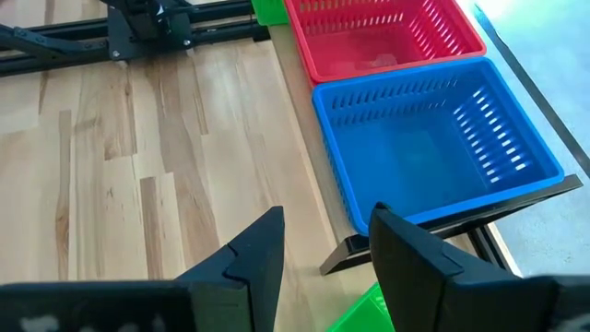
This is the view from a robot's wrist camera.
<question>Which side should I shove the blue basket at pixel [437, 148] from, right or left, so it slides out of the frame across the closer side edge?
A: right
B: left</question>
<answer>B</answer>
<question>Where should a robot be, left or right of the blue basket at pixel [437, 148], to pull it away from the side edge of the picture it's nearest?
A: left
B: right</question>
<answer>A</answer>
